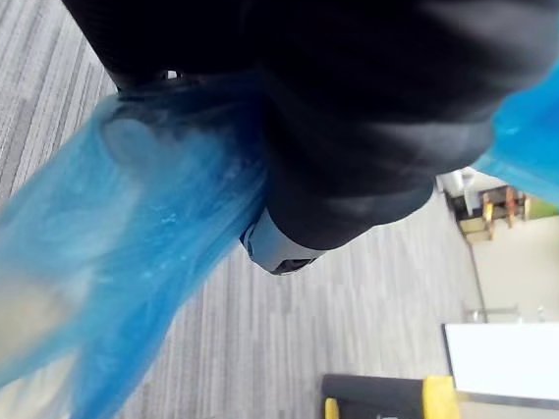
1. Find the distance between the surface at (x=115, y=220) and the camera. Tell me briefly.
Depth: 3.4 inches.
2. Depth estimate for the surface at (x=195, y=151), please. Tell me briefly.
Estimated at 3.6 inches.
3. I want to know how far the surface at (x=69, y=406) is from the surface at (x=115, y=220). Tell me briefly.
2.3 inches or so.
